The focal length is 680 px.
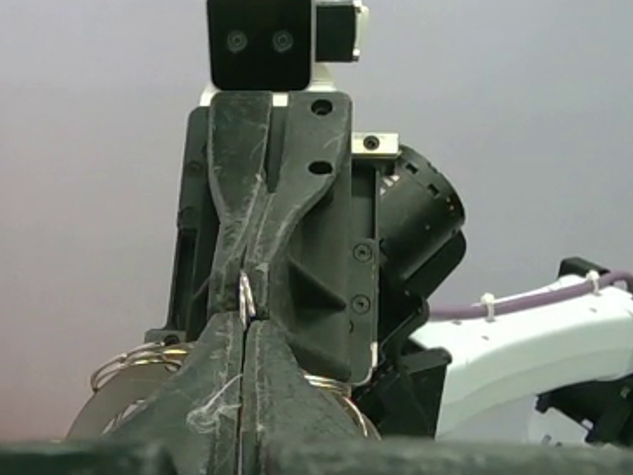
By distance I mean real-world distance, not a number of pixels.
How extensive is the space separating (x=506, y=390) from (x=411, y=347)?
7.4 cm

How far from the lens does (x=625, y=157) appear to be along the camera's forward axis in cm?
70.6

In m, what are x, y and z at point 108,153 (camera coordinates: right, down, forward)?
(-0.230, -0.092, 0.737)

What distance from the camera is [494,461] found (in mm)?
36

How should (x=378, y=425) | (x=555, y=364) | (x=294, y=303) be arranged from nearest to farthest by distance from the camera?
1. (x=294, y=303)
2. (x=378, y=425)
3. (x=555, y=364)

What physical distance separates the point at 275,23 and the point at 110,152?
524 millimetres

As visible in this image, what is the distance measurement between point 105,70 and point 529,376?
1.720 ft

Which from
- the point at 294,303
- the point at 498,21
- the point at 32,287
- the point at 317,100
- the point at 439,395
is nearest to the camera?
the point at 294,303

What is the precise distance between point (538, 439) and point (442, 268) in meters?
0.251

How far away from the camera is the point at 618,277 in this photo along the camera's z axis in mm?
474

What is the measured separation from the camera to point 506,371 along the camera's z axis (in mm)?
400

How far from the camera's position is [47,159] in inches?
29.28

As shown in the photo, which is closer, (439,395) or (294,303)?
(294,303)

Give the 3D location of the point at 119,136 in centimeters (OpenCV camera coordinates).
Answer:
(-21.5, -11.0, 73.0)

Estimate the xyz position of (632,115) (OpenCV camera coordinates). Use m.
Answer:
(0.304, -0.118, 0.692)

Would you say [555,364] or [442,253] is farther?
[555,364]

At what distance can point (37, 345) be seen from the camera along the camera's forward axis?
82.5 cm

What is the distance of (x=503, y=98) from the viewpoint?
27.33 inches

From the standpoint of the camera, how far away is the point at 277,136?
9.08 inches

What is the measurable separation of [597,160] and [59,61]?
56.3 centimetres

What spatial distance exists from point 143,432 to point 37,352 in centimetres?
82.6

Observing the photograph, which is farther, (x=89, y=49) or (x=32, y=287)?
(x=32, y=287)

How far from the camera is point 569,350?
0.426 m
